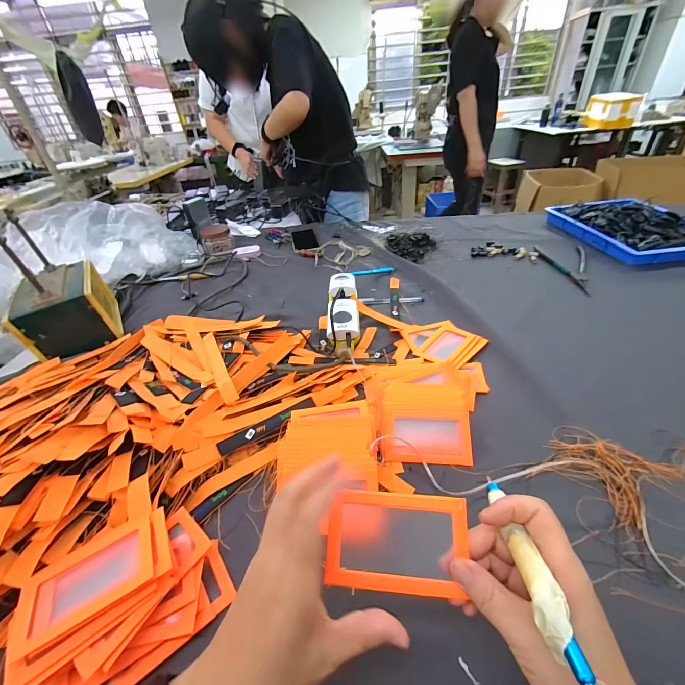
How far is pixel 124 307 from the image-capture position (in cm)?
73.1

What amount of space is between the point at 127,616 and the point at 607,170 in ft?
9.664

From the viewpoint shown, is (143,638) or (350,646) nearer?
(350,646)

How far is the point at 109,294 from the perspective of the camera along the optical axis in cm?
70.0

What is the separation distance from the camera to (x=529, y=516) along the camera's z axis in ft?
0.736

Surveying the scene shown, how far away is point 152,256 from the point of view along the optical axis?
864 millimetres

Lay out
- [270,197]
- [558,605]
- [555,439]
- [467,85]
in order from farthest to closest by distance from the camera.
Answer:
1. [467,85]
2. [270,197]
3. [555,439]
4. [558,605]

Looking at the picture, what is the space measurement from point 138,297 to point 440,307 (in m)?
0.702

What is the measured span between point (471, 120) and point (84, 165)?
5.274 ft

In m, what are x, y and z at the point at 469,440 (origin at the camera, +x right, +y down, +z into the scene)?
(0.156, 0.121, 0.396)

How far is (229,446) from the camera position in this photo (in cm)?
41.4

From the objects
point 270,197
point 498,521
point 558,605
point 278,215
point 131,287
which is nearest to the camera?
point 558,605

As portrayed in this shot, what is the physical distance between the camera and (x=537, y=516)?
0.725 ft

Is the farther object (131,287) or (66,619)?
(131,287)

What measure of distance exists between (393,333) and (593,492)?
357 millimetres

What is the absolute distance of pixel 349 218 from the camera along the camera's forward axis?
3.572 feet

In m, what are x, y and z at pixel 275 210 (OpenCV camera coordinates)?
(-0.246, -0.486, 1.182)

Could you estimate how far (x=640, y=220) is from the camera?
0.811 m

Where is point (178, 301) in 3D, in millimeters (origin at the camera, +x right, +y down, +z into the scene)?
(-392, -98, 771)

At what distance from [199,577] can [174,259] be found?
82.5 centimetres

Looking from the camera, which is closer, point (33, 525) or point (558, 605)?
point (558, 605)

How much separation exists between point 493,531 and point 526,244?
0.800m

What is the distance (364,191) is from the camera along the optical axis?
1.148 metres
